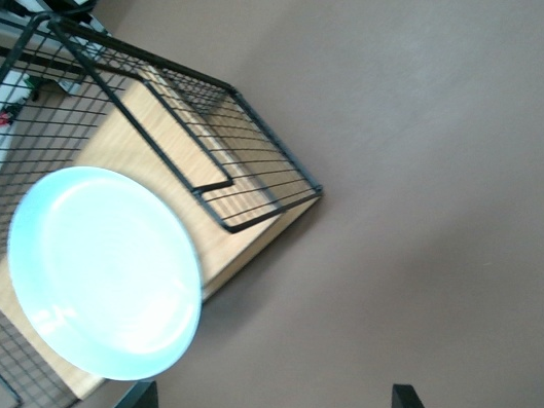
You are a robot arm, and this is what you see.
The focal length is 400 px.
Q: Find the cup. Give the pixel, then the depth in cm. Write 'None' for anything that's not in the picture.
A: None
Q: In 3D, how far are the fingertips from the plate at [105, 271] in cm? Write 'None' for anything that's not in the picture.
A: 25.4 centimeters
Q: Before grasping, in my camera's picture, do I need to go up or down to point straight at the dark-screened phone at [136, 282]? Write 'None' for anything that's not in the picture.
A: None
